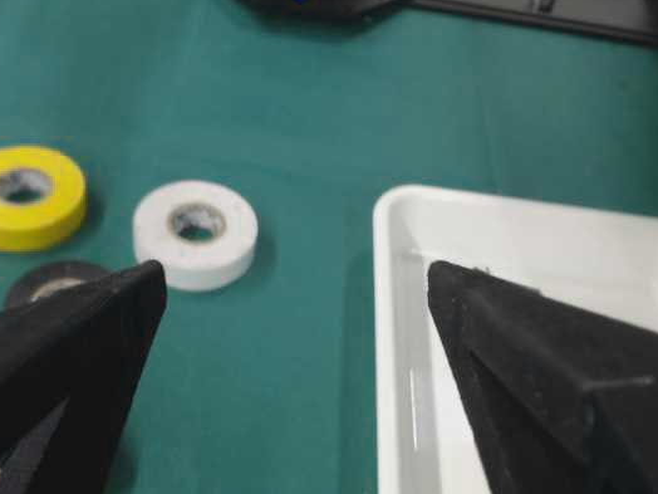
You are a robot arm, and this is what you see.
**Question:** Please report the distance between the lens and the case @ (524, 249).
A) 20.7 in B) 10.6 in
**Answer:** A) 20.7 in

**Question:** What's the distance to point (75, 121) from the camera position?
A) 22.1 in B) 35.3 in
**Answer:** A) 22.1 in

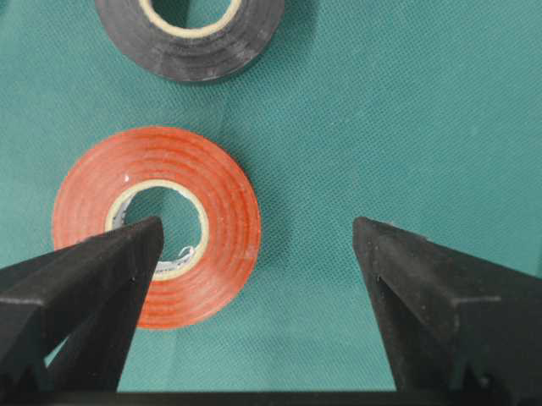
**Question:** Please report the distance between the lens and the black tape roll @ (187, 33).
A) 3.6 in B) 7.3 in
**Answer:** B) 7.3 in

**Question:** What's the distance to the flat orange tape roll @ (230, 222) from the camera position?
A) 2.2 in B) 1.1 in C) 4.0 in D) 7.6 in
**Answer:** D) 7.6 in

